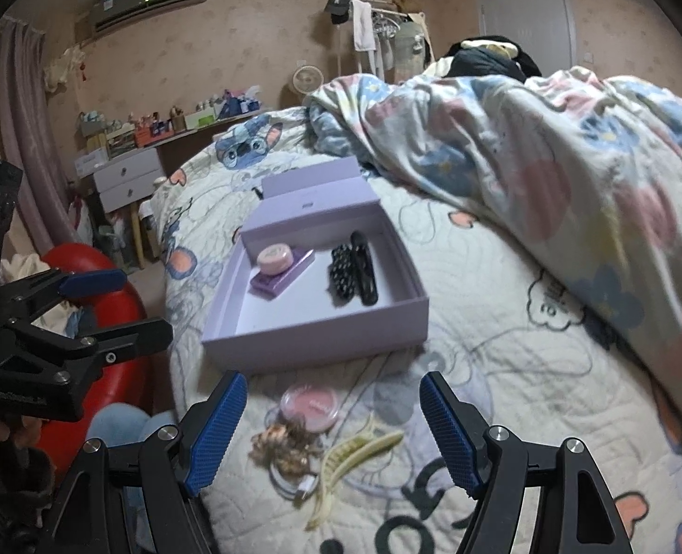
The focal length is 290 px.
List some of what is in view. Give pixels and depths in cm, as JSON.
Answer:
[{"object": "pink jar", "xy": [273, 257], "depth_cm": 37.8}, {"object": "round pink compact", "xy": [309, 405], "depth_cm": 24.0}, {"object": "dotted black hair clip", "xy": [341, 269], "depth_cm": 34.8}, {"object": "plain black clip", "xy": [365, 267], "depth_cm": 34.2}, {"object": "red rounded seat", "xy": [115, 299], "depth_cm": 68.2}, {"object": "crumpled floral duvet", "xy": [549, 163], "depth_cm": 29.5}]

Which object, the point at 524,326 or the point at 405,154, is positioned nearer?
the point at 524,326

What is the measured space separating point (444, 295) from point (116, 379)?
29.38 inches

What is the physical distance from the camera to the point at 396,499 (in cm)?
17.1

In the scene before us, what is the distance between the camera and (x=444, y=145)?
50.1 cm

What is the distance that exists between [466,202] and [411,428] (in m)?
0.396

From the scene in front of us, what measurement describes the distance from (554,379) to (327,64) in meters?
2.336

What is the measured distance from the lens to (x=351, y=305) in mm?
333

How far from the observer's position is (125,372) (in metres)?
0.554

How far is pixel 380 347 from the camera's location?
0.271 metres

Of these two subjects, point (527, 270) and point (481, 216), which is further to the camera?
point (481, 216)

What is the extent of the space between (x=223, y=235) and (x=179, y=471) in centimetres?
51.5

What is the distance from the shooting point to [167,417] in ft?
0.913

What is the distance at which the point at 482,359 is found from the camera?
262mm

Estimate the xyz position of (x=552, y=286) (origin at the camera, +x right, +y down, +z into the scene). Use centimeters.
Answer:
(29.0, 0.7, 31.8)

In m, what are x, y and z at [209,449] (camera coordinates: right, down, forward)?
(-0.040, 0.051, 0.068)

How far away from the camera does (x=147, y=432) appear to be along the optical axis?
25.5 centimetres

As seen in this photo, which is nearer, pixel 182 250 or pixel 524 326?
pixel 524 326
